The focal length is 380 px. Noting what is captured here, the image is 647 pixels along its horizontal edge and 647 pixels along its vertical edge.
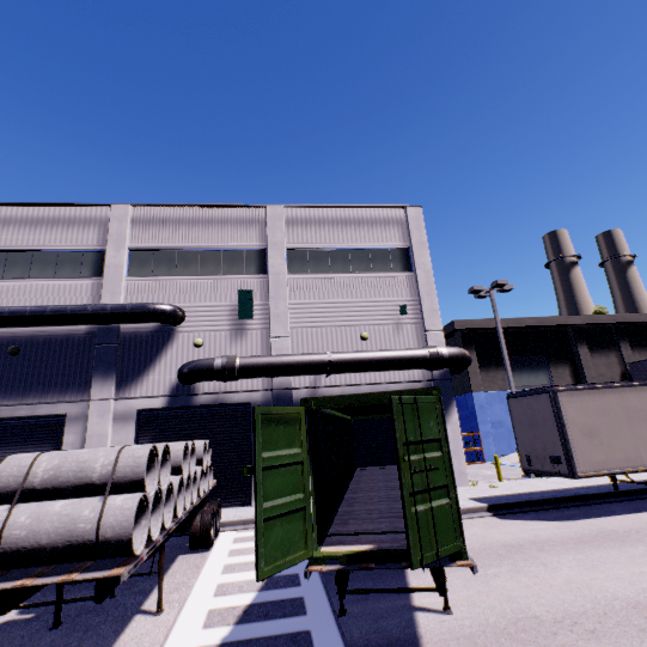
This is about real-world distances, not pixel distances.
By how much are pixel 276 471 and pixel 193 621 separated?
463cm

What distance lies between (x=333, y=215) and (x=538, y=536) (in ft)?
55.2

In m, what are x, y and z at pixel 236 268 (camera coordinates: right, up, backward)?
(-4.58, 2.93, -19.91)

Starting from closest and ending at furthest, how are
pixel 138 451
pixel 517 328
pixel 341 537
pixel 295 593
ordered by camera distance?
1. pixel 341 537
2. pixel 138 451
3. pixel 295 593
4. pixel 517 328

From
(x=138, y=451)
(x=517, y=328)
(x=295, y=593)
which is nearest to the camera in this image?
(x=138, y=451)

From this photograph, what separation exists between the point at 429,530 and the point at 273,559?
1.90 m

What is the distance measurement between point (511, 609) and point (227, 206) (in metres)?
19.7

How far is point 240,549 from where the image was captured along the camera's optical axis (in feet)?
38.1

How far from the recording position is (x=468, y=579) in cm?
828

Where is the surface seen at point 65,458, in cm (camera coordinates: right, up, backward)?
(-430, -223, -641)

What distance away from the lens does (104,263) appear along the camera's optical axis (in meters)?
18.7

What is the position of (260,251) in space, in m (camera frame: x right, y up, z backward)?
(-3.40, 3.89, -20.35)

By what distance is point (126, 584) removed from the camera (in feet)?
30.9

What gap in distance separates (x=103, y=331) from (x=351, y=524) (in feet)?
51.8

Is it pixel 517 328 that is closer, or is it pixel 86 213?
pixel 86 213

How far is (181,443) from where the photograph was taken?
9449mm

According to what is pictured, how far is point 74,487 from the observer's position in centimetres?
622

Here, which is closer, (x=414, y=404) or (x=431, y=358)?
(x=414, y=404)

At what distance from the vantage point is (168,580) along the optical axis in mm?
9473

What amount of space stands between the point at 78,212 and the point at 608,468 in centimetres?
2503

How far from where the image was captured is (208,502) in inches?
528

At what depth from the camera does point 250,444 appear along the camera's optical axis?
17.5 meters

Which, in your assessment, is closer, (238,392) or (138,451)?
(138,451)
